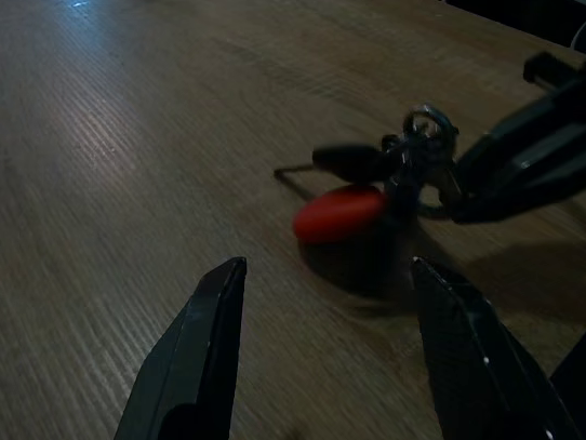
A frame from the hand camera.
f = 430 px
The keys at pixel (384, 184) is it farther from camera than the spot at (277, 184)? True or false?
False
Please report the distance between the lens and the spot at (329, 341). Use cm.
Approx. 16.4 cm
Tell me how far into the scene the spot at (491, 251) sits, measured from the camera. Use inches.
Approx. 7.9 in
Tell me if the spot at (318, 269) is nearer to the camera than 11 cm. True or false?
False
